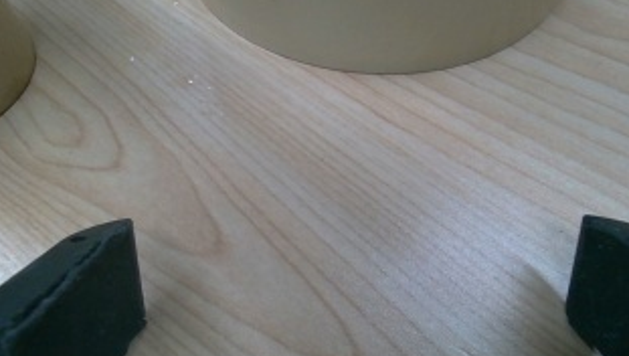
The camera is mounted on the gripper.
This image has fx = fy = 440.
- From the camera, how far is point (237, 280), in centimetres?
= 9.8
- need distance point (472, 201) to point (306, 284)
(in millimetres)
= 46
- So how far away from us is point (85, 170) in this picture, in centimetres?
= 11.2
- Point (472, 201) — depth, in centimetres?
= 10.8
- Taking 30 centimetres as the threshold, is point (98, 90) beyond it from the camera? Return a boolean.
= false
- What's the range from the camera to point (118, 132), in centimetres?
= 11.8
